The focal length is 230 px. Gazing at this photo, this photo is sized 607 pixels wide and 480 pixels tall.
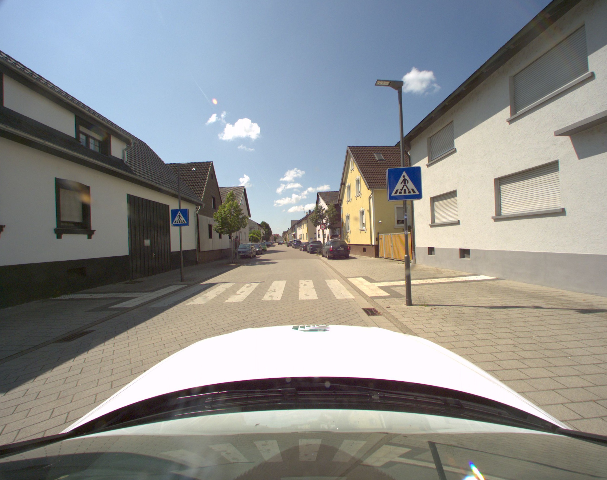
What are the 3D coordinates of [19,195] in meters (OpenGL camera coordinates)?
(-8.18, 1.21, -6.44)

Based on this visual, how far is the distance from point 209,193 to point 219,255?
20.0 ft

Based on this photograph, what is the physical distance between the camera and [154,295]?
733cm

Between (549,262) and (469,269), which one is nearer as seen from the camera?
(549,262)

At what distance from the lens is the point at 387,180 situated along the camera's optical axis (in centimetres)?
526

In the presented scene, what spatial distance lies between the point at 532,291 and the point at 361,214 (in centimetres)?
1435

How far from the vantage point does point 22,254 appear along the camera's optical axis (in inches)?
254

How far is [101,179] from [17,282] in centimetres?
456

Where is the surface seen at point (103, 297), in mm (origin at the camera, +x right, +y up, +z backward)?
(-6538, -1857, -7270)

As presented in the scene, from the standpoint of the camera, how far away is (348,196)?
74.1 ft

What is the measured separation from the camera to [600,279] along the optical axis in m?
5.03

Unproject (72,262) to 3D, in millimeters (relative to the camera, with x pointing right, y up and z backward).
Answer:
(-8127, -816, -7844)

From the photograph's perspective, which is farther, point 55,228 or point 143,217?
point 143,217

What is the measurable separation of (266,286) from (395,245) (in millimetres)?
9916

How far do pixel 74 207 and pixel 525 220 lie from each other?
1482cm

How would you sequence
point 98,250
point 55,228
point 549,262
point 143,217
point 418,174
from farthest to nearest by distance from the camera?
1. point 143,217
2. point 98,250
3. point 55,228
4. point 549,262
5. point 418,174

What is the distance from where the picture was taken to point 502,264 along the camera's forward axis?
7365 millimetres

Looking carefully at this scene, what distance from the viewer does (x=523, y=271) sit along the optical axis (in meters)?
6.71

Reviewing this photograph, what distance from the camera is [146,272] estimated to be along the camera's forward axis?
11669 mm

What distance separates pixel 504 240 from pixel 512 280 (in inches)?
49.6

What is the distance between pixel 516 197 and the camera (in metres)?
6.98

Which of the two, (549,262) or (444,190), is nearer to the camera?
(549,262)

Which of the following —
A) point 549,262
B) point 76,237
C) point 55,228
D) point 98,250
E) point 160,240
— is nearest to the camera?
point 549,262
